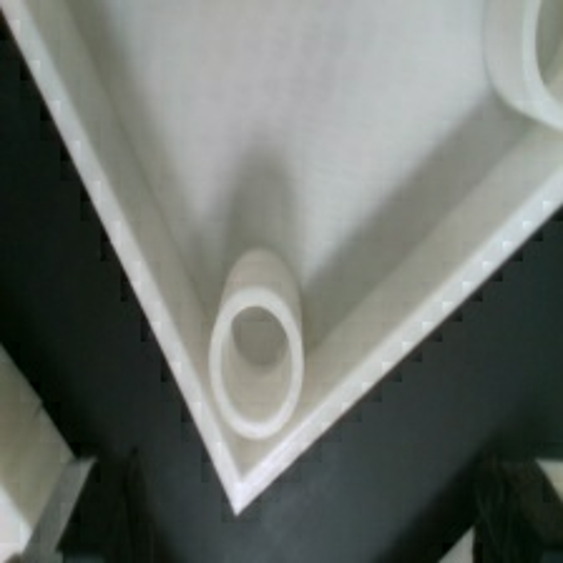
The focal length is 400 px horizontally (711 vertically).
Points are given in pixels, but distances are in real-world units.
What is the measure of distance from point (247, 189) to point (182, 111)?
28 mm

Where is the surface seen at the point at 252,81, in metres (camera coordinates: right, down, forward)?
(-0.012, -0.040, 0.143)

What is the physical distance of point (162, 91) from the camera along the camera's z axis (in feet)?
0.47

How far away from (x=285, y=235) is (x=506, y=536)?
0.10 meters

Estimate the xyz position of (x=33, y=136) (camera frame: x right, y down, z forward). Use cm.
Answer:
(-9.3, -2.9, 14.7)

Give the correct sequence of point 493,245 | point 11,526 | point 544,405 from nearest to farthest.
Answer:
point 493,245 → point 11,526 → point 544,405

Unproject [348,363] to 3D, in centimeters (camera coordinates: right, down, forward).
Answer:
(2.2, 1.7, 14.0)

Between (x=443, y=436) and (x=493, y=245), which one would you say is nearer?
(x=493, y=245)

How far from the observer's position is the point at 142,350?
16.3 cm

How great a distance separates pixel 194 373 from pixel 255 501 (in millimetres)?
61

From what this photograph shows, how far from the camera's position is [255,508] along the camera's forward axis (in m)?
0.18

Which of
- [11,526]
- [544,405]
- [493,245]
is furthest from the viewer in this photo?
[544,405]

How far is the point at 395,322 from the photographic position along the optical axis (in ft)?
0.44

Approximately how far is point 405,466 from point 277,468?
0.07 metres

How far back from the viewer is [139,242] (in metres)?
0.13

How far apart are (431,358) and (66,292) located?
148 millimetres

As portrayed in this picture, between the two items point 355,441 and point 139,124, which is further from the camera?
point 355,441

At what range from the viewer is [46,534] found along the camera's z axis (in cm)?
6.7

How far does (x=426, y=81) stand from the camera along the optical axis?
0.470ft

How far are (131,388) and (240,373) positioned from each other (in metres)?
0.05

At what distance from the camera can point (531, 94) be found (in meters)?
0.12

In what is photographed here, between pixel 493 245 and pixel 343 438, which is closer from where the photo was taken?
pixel 493 245

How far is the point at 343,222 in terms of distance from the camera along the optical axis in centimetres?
15.4
